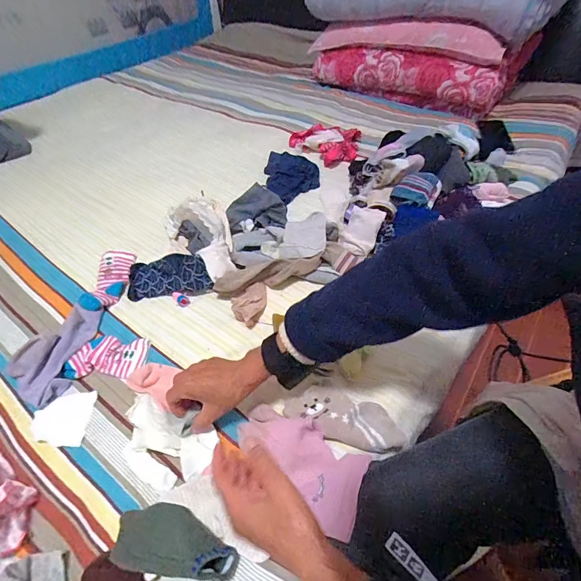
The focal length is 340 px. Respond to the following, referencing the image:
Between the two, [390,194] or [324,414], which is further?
[390,194]

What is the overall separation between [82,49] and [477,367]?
5.634ft

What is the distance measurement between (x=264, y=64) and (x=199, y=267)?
45.79 inches

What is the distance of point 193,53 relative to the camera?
1409 millimetres

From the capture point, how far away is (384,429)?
42.8 cm

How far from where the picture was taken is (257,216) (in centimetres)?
70.3

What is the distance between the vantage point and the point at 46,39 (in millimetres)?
1213

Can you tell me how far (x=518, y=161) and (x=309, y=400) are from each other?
0.811 m

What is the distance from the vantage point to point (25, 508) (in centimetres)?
40.4

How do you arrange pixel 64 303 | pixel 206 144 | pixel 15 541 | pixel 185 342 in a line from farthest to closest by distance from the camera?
pixel 206 144 > pixel 64 303 > pixel 185 342 > pixel 15 541

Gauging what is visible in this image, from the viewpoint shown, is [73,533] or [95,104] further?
[95,104]

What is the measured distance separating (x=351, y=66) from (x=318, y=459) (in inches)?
46.29

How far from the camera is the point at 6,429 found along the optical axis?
1.532ft

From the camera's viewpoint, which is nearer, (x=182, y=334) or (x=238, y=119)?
(x=182, y=334)

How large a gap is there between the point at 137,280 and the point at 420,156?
58.3cm

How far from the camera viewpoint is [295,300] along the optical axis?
24.12 inches

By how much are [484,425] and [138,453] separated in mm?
424

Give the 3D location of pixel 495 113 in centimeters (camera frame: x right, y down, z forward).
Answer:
(61.4, -53.1, 103.2)

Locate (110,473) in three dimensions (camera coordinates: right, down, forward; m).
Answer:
(-0.229, 0.232, 0.438)

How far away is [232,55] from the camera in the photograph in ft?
4.558

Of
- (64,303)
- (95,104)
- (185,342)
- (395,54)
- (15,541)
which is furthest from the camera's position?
(95,104)

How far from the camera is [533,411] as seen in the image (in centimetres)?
39.4

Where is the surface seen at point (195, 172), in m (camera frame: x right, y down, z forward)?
(-0.238, -0.294, 0.860)
